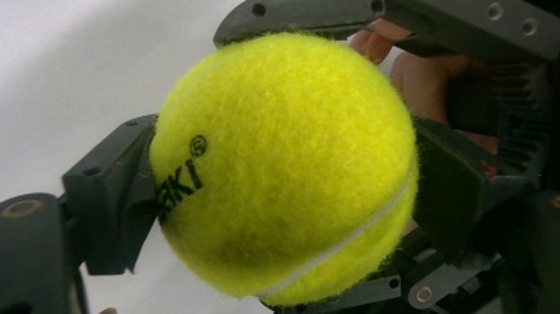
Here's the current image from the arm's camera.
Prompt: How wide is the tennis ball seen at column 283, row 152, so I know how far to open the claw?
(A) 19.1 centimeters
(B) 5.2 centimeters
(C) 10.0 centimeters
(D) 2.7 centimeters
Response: (B)

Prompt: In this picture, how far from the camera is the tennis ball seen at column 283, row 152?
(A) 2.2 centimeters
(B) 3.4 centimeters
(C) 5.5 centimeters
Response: (C)

